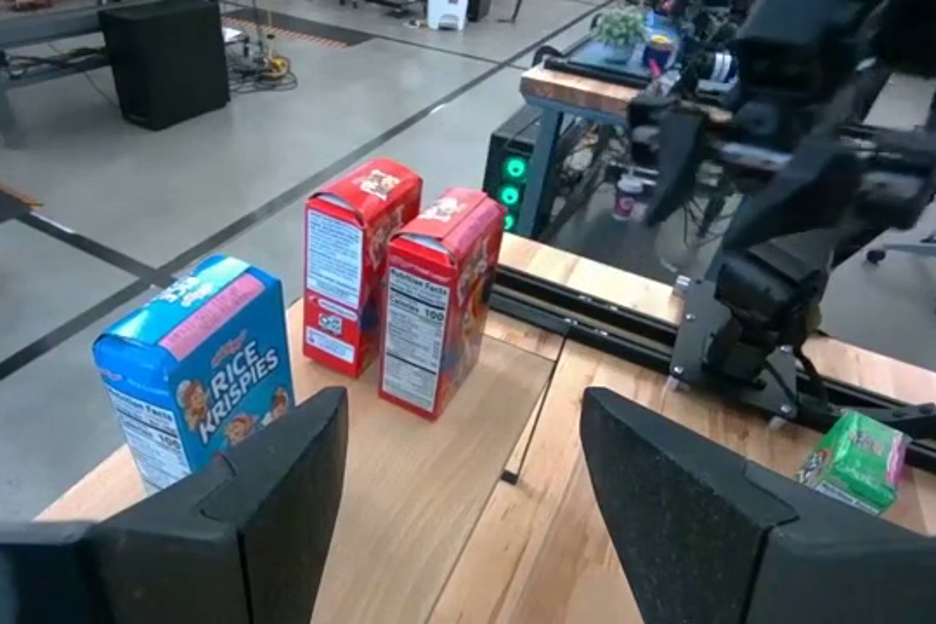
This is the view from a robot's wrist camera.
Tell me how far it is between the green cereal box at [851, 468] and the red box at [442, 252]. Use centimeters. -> 33.9 centimeters.
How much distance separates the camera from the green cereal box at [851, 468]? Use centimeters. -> 38.9 centimeters.
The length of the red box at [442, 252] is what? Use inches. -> 5.4 inches.
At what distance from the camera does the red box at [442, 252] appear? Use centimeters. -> 28.4 centimeters.
